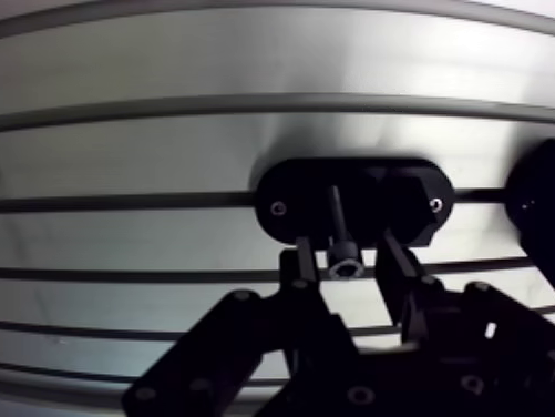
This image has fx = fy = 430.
[INFO] the point at <168, 175> camera depth: 20.9 cm
[INFO] the point at <433, 268> camera depth: 24.9 cm
[INFO] the point at <472, 30> camera depth: 17.7 cm
[INFO] the point at <379, 160> camera depth: 20.8 cm
[INFO] the point at <316, 22> camera depth: 17.6 cm
[INFO] the point at <168, 114> camera depth: 19.6 cm
[INFO] distance the point at <316, 22> to the point at <379, 160>: 7.4 cm
